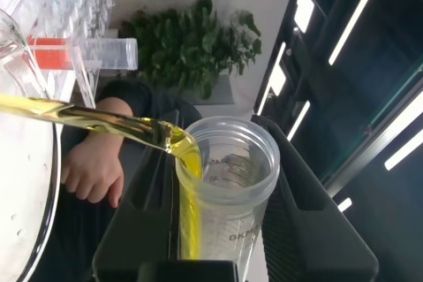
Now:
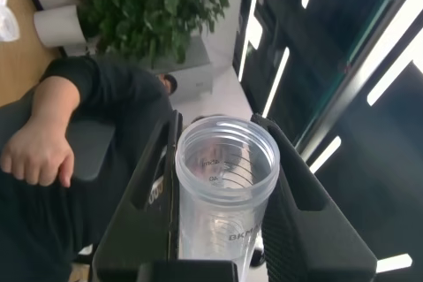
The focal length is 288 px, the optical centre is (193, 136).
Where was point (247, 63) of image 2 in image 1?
[266, 108]
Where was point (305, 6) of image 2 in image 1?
[331, 64]
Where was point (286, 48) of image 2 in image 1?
[307, 100]
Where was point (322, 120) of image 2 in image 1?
[336, 178]
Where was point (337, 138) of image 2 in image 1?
[348, 199]
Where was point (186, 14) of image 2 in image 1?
[220, 54]
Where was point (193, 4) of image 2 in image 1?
[228, 46]
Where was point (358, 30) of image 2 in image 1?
[382, 95]
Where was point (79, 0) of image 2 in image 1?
[122, 25]
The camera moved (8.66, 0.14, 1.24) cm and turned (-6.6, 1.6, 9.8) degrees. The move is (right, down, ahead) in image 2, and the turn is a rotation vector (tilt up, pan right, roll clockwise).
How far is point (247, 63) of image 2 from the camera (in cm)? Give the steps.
Same point in image 1: (266, 108)
Lens distortion: small
Corrected for the turn = (266, 108) rotated by (6.6, -1.6, -9.8) degrees = (250, 63)
Parallax in x = 250 - 247 = 3 px, too small to triangulate
Depth by eye ≈ 624.1 cm
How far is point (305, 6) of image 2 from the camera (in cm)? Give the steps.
Same point in image 1: (331, 64)
Lens distortion: small
Corrected for the turn = (331, 64) rotated by (6.6, -1.6, -9.8) degrees = (309, 6)
Parallax in x = 309 - 305 = 4 px, too small to triangulate
Depth by eye ≈ 428.4 cm
